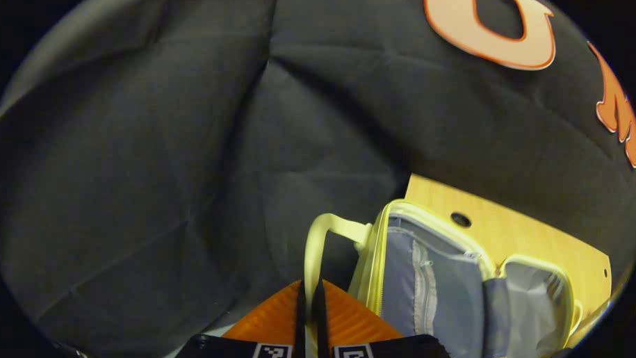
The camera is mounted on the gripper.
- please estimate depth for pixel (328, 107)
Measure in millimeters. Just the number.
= 517
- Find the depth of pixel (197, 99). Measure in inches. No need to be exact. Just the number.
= 14
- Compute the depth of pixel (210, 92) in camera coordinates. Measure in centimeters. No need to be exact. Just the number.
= 36
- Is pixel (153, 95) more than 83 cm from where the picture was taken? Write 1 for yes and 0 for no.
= 0
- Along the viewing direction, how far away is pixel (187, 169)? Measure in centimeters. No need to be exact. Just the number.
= 41
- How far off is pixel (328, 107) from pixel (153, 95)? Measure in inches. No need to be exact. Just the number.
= 16
